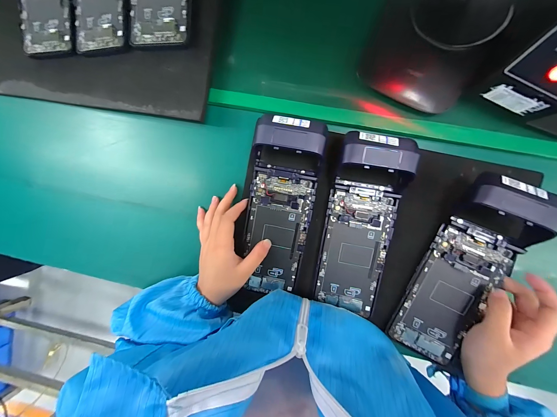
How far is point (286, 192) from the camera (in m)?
0.273
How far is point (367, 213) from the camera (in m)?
0.248
